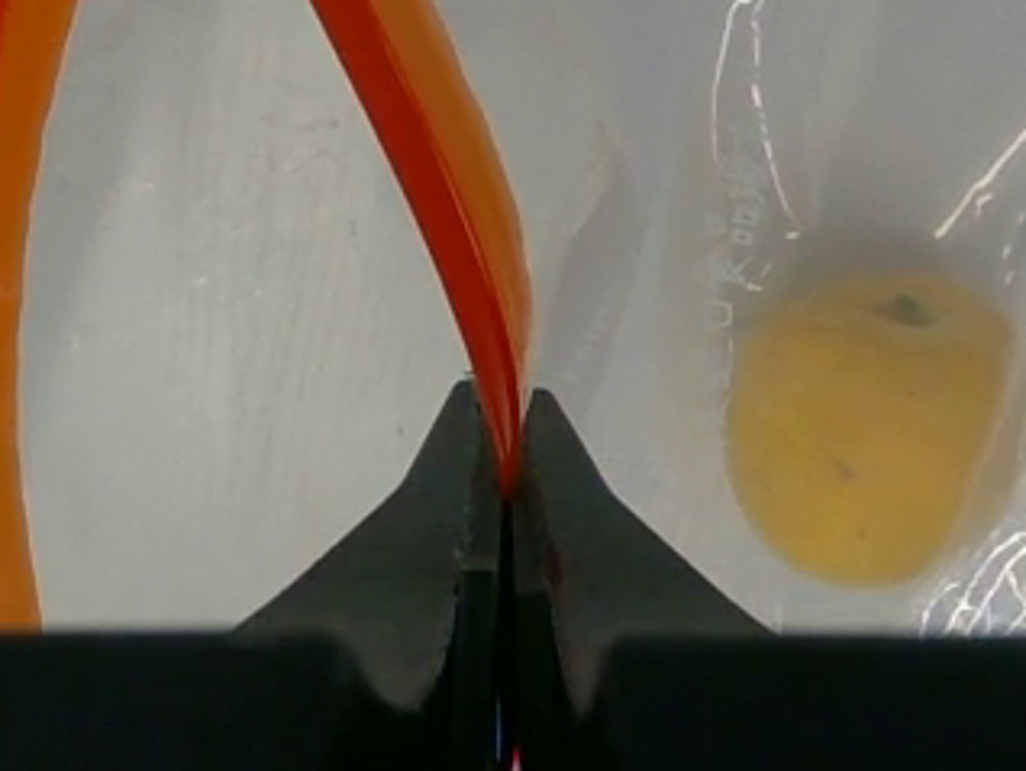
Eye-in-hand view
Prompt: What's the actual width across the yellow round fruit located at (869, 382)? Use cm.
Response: ~5.3 cm

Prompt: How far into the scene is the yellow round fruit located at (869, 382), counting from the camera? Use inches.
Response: ~9.9 in

